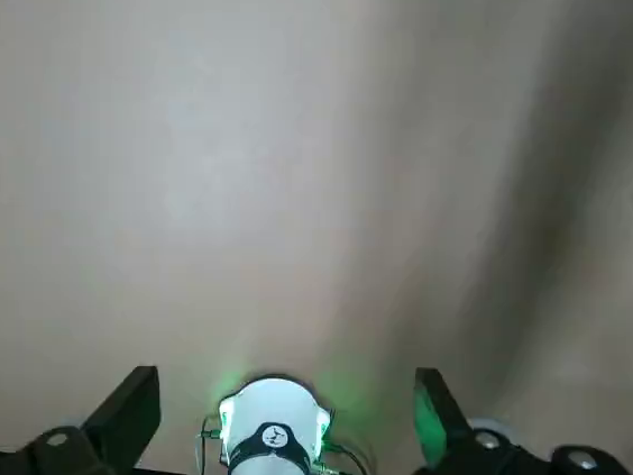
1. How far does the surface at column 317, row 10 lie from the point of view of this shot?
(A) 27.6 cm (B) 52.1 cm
B
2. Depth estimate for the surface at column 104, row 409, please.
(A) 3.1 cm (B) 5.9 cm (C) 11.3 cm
C
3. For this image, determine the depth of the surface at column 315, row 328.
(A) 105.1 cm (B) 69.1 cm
B
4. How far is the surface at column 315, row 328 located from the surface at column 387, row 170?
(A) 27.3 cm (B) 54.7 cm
A
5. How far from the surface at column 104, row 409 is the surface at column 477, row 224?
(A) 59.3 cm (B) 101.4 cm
A
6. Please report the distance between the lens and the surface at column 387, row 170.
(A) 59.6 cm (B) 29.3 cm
A
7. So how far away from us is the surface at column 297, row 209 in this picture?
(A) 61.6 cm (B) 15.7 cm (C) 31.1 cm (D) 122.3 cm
A
